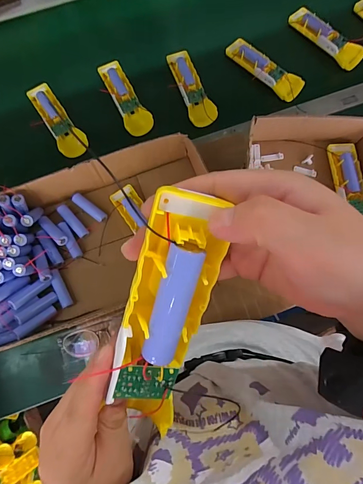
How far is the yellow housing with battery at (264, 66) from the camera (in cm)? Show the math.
Edge pixels: (233, 42), (299, 95)
Physical span ≈ 16.3 cm
Span in pixels = √((299 − 233)² + (95 − 42)²) = 85 px
Focal length ≈ 320 px
Depth = focal length × physical span / span in pixels = 320 × 16.3 / 85 = 61.4 cm
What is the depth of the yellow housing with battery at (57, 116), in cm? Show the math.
Edge pixels: (38, 85), (80, 156)
Physical span ≈ 15.4 cm
Span in pixels = √((80 − 38)² + (156 − 85)²) = 82 px
Depth = focal length × physical span / span in pixels = 320 × 15.4 / 82 = 60.1 cm
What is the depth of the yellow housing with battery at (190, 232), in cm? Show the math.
Edge pixels: (220, 198), (158, 432)
Physical span ≈ 13.0 cm
Span in pixels = √((220 − 158)² + (432 − 198)²) = 242 px
Depth = focal length × physical span / span in pixels = 320 × 13.0 / 242 = 17.2 cm
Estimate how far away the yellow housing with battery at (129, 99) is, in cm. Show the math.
Edge pixels: (109, 62), (144, 135)
Physical span ≈ 15.2 cm
Span in pixels = √((144 − 109)² + (135 − 62)²) = 81 px
Depth = focal length × physical span / span in pixels = 320 × 15.2 / 81 = 60.0 cm
